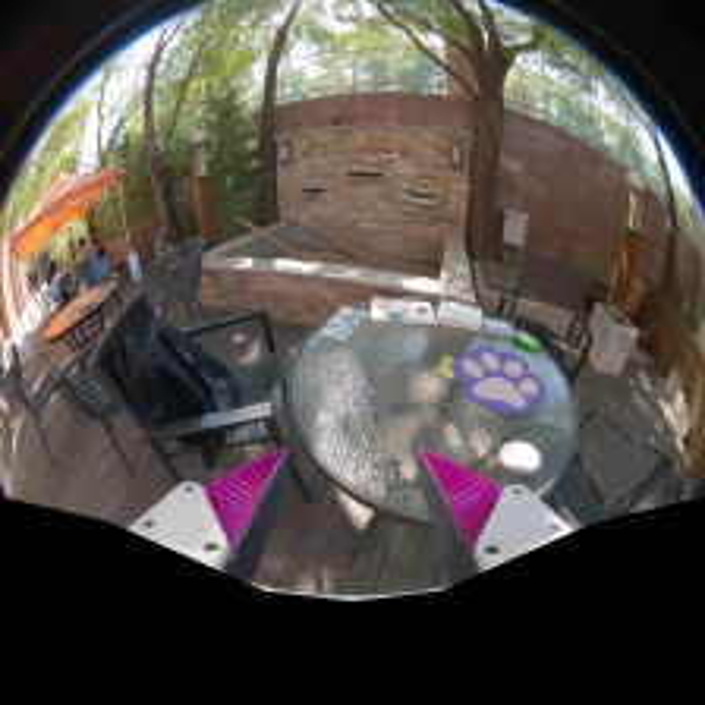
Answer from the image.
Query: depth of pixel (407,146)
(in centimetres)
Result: 253.5
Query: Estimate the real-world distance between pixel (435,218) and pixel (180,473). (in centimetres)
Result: 350.8
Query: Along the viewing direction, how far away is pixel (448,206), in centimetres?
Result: 284.7
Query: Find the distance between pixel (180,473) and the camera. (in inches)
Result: 43.1
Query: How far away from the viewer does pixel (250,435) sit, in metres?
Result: 0.839
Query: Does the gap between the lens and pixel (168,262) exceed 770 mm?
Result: Yes
